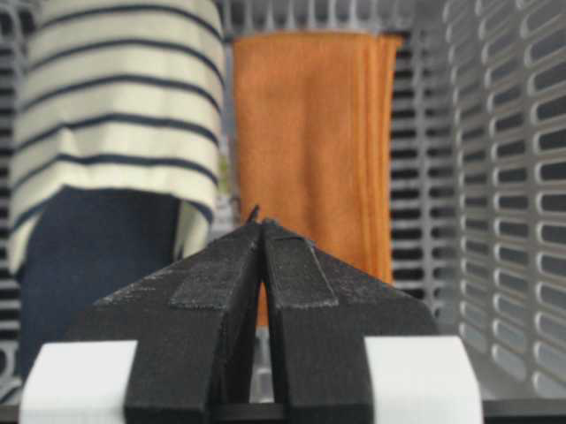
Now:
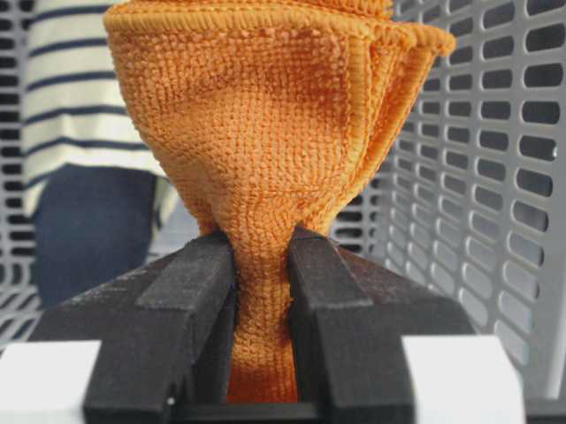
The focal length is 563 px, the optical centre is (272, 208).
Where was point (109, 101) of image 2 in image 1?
[120, 107]
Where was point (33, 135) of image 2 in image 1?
[24, 162]
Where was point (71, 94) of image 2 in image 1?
[73, 103]
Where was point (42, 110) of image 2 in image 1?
[37, 131]
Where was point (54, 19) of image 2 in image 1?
[57, 26]
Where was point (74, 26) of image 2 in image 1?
[80, 30]
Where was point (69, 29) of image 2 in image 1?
[74, 34]
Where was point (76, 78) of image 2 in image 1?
[80, 85]
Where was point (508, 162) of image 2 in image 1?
out of view
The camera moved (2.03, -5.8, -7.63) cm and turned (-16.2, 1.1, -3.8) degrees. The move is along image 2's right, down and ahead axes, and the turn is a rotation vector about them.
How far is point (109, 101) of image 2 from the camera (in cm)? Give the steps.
Match in image 1: (120, 107)
Lens distortion: small
With the camera's turn undone = (120, 107) rotated by (16.2, -1.1, 3.8) degrees = (106, -84)
Parallax in y = -84 − 101 = -185 px
Pixels from centre = -84 − 208 = -292 px
Depth = (focal length × move down − pixels from centre × move ahead) ÷ parallax = (563 × (-5.8) − (-292) × (-7.63)) ÷ (-185) = (-3265.4 − 2227.96) ÷ (-185) = -5493.36 ÷ (-185) = 29.7 cm
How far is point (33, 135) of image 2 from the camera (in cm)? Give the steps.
Match in image 1: (24, 162)
Lens distortion: small
With the camera's turn undone = (24, 162) rotated by (16.2, -1.1, 3.8) degrees = (2, -27)
Parallax in y = -27 − 135 = -162 px
Pixels from centre = -27 − 208 = -235 px
Depth = (focal length × move down − pixels from centre × move ahead) ÷ parallax = (563 × (-5.8) − (-235) × (-7.63)) ÷ (-162) = (-3265.4 − 1793.05) ÷ (-162) = -5058.45 ÷ (-162) = 31.2 cm
